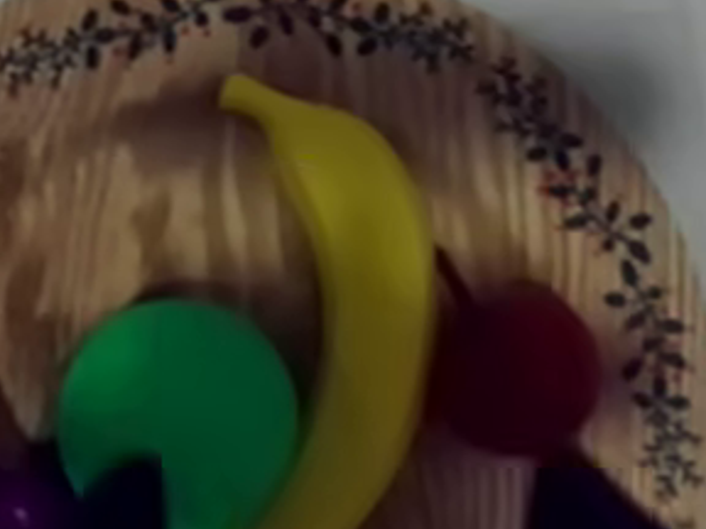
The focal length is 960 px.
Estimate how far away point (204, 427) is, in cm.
23.5
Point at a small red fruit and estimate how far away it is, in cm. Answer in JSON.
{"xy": [516, 368], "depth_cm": 26.0}
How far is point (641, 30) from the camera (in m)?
0.305
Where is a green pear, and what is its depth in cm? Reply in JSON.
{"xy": [177, 410], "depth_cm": 23.3}
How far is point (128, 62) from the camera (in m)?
0.277
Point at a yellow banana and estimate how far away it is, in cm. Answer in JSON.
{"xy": [356, 292], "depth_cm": 26.1}
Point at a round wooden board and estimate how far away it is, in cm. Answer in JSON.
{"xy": [246, 25], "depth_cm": 28.2}
